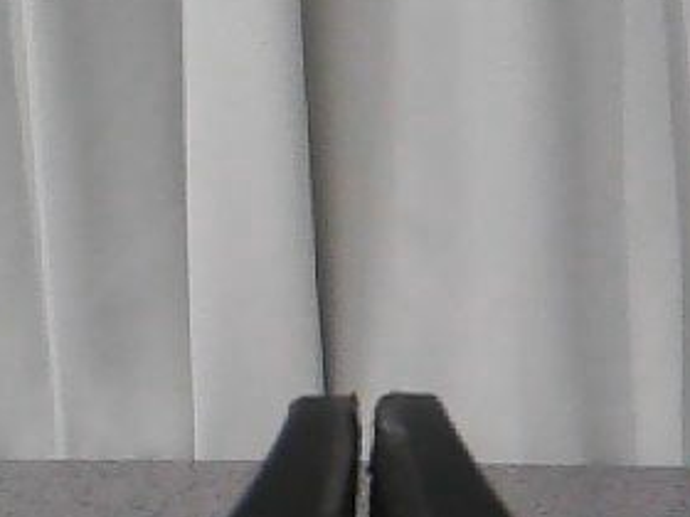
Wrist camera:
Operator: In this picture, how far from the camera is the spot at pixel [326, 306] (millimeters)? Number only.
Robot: 831
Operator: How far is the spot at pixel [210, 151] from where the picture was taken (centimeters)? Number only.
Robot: 79.2
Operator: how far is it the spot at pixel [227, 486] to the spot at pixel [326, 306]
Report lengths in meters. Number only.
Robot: 0.133
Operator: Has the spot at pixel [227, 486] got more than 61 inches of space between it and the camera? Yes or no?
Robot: no
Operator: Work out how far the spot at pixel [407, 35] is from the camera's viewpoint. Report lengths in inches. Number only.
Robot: 31.0
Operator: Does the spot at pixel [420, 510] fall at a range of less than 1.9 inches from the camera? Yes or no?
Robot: no
